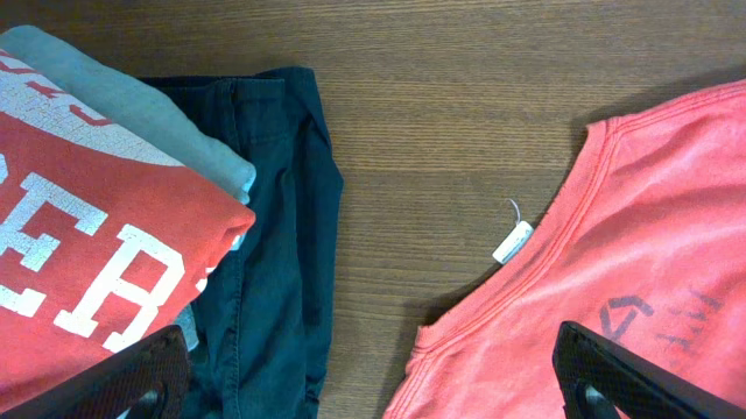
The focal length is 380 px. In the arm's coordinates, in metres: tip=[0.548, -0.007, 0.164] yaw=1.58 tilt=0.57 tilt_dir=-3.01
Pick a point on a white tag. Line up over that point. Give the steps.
White tag: pixel (516, 239)
Where the gripper would land: (391, 286)
Error right in the picture ≈ 0.086 m
Error up in the picture ≈ 0.034 m
Picture right, in the arm's axes = (cos(yaw), sin(yaw)) = (cos(1.58), sin(1.58)) = (-0.009, 1.000)
Picture up, in the arm's axes = (-sin(yaw), cos(yaw)) = (-1.000, -0.009)
Move = error right · picture right + error up · picture up = 0.086 · (-0.009, 1.000) + 0.034 · (-1.000, -0.009) = (-0.035, 0.086) m
New position = tip + move = (0.548, -0.007) + (-0.035, 0.086) = (0.513, 0.079) m
Length of the move = √((-0.035)² + 0.086²) = 0.093 m
Lined up before the move (within 0.02 m)? 0.093 ≥ 0.02, so no
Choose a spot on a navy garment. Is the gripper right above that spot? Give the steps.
Navy garment: pixel (262, 306)
Where the gripper would land: (391, 286)
Error right in the picture ≈ -0.078 m
Error up in the picture ≈ -0.010 m
Picture right, in the arm's axes = (cos(yaw), sin(yaw)) = (cos(1.58), sin(1.58)) = (-0.009, 1.000)
Picture up, in the arm's axes = (-sin(yaw), cos(yaw)) = (-1.000, -0.009)
Move = error right · picture right + error up · picture up = -0.078 · (-0.009, 1.000) + (-0.010) · (-1.000, -0.009) = (0.011, -0.078) m
New position = tip + move = (0.548, -0.007) + (0.011, -0.078) = (0.559, -0.085) m
Length of the move = √(0.011² + (-0.078)²) = 0.079 m
Lined up (within 0.02 m)? 0.079 ≥ 0.02, so no
